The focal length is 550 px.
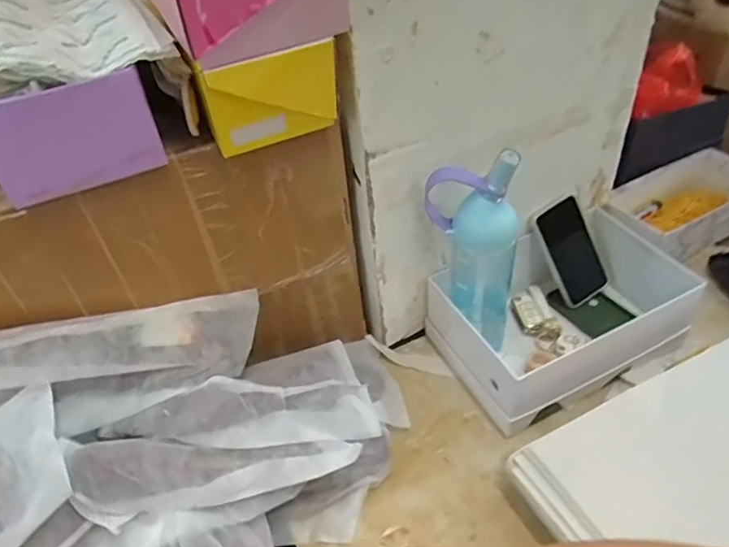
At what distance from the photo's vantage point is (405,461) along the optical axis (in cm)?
67.5

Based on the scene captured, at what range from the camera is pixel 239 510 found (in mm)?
567

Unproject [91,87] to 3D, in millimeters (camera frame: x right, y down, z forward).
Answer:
(-222, -152, 449)

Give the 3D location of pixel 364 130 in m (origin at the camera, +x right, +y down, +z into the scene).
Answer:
(0.000, -0.147, 0.567)

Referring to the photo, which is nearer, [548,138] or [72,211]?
[72,211]

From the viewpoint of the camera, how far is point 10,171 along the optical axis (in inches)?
17.93

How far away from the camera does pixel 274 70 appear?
0.476 meters

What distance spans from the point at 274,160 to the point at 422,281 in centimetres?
27.8

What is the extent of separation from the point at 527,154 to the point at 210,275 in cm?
44.3

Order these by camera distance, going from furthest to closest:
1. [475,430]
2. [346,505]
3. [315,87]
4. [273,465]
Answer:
1. [475,430]
2. [346,505]
3. [273,465]
4. [315,87]

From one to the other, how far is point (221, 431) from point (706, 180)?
879 millimetres

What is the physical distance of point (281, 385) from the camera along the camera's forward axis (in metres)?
0.634

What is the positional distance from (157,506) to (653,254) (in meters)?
0.688

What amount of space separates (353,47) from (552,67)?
266 mm

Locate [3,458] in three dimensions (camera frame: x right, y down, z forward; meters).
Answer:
(-0.313, 0.160, 0.479)

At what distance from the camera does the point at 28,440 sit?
0.488 m

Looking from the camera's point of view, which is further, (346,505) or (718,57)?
(718,57)

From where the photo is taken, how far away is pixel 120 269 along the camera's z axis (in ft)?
1.867

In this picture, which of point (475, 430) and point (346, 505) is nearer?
point (346, 505)

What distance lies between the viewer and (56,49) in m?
0.442

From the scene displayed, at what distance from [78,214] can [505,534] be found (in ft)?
1.830

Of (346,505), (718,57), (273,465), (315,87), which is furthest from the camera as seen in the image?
(718,57)

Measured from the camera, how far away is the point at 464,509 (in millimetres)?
638
